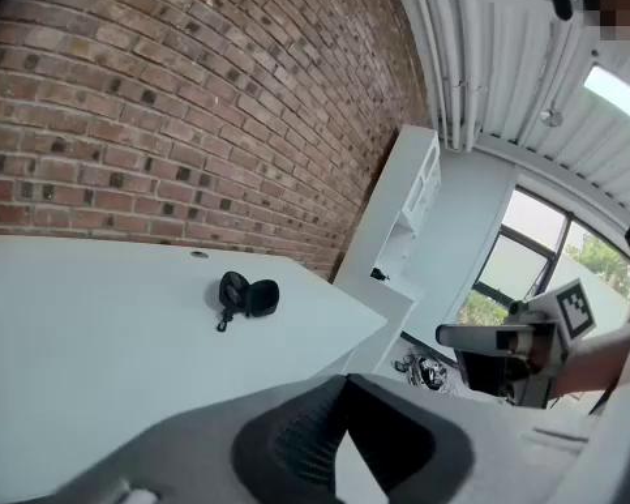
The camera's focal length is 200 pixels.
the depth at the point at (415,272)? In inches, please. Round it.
89in
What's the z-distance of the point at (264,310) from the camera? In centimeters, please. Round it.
41cm
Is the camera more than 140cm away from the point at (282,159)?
No
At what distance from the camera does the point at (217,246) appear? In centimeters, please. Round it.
77cm
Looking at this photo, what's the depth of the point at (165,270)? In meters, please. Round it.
0.45m
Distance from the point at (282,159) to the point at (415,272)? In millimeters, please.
2104mm
